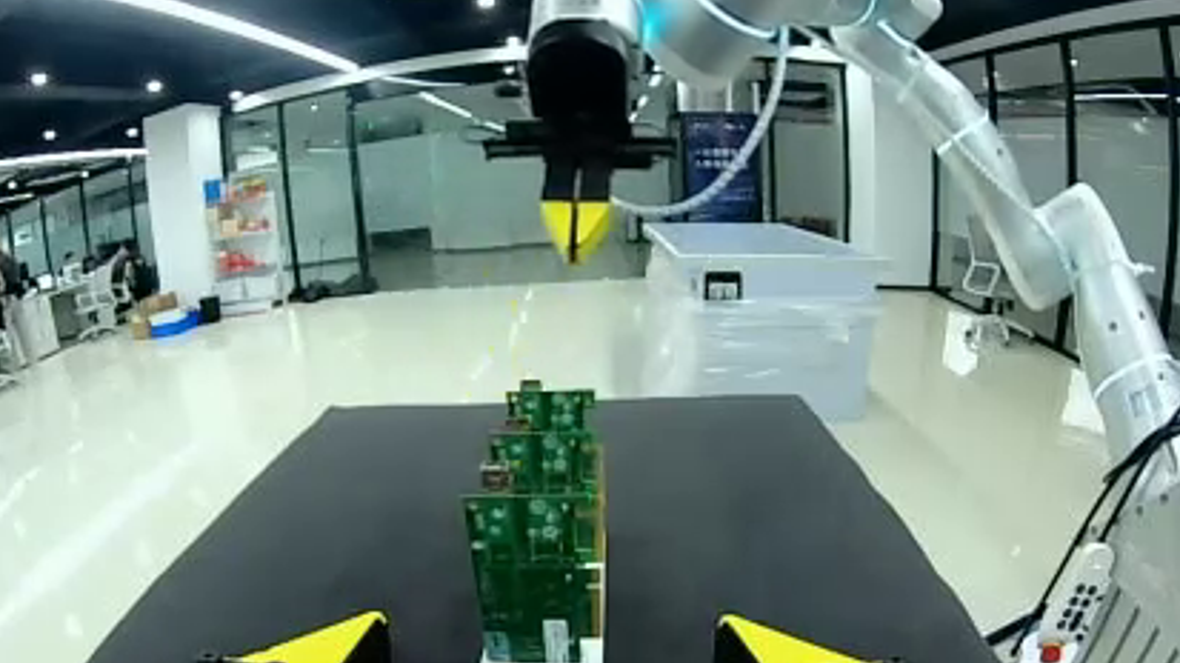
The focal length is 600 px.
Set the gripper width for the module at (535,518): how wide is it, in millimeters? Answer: 69 mm, roughly.
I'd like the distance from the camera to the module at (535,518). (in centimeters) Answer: Its depth is about 29.8 cm.
